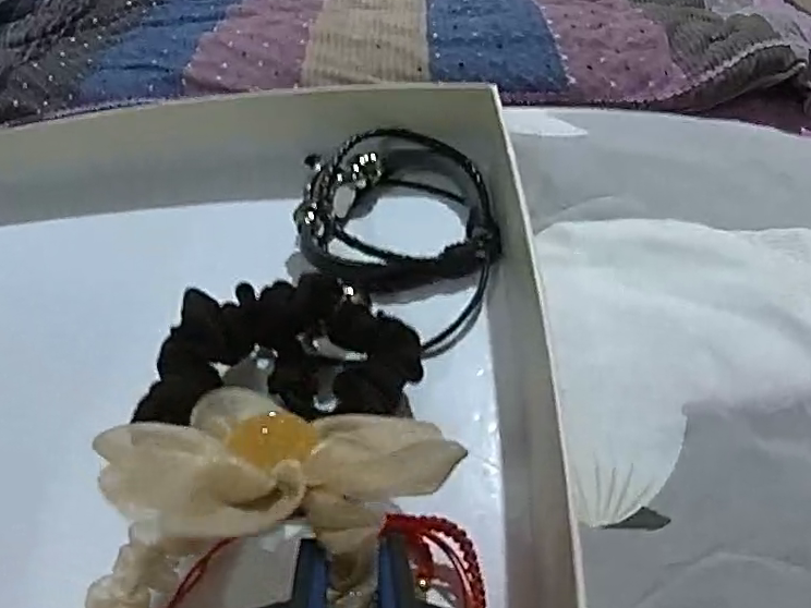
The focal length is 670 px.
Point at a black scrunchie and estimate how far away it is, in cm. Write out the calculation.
Pixel: (281, 317)
Edge pixels: (159, 353), (418, 340)
Span in the image = √((418 − 159)² + (353 − 340)²) = 259 px
Real span ≈ 6.6 cm
Distance from the camera = focal length × real span ÷ span in the image = 670 × 6.6 ÷ 259 = 17.1 cm
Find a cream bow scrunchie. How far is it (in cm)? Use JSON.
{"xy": [251, 470], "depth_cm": 11.8}
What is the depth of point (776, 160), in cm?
23.4
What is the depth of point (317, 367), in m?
0.172
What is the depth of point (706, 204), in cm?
21.7
